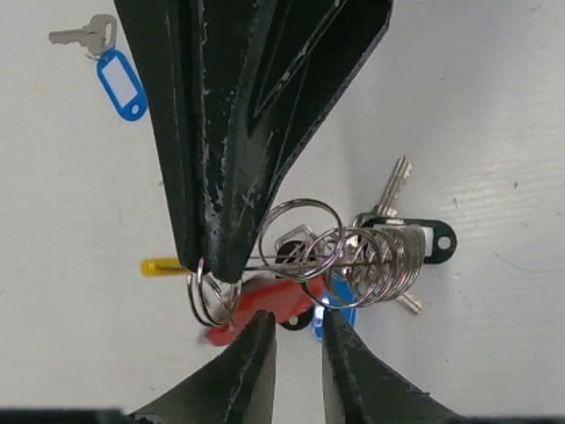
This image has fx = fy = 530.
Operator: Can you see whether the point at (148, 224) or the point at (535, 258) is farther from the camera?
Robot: I think the point at (148, 224).
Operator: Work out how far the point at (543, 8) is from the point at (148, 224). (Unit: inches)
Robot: I get 9.5 inches.
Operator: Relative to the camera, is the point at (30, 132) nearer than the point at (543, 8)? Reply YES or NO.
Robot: NO
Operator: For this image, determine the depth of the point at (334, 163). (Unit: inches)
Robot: Looks like 11.3 inches.
